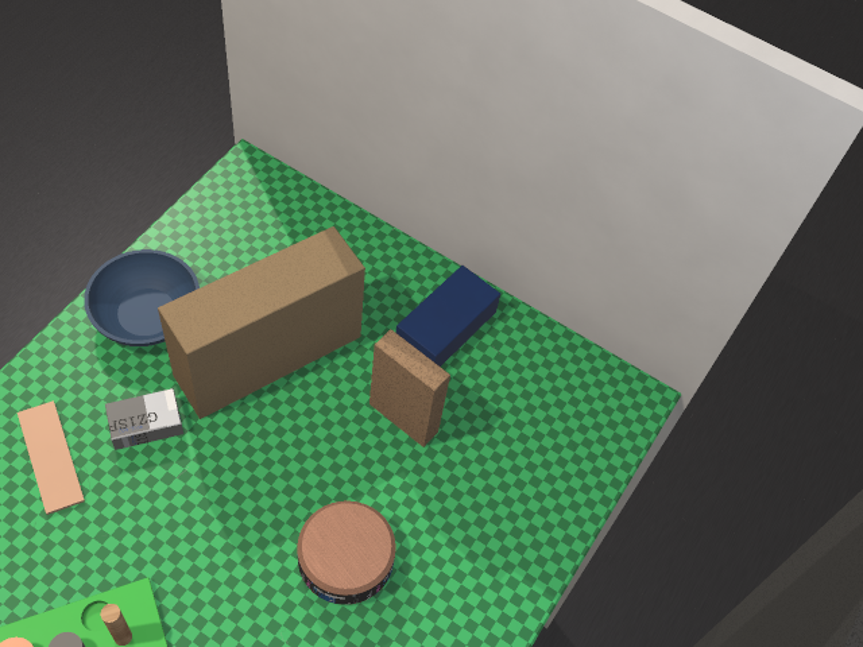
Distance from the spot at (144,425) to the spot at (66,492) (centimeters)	8.9
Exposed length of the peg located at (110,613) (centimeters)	6.6
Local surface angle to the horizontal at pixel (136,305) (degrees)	0
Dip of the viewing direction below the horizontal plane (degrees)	58
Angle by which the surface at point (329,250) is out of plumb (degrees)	90
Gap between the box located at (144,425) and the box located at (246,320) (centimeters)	0.9
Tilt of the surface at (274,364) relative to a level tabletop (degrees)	90
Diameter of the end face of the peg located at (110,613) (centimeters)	1.5
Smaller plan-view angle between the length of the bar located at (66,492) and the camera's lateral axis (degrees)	66
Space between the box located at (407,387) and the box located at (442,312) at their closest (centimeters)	4.5
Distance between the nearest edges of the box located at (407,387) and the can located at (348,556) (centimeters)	8.9
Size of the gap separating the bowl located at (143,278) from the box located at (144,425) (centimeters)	4.9
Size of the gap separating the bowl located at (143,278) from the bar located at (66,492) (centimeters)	7.6
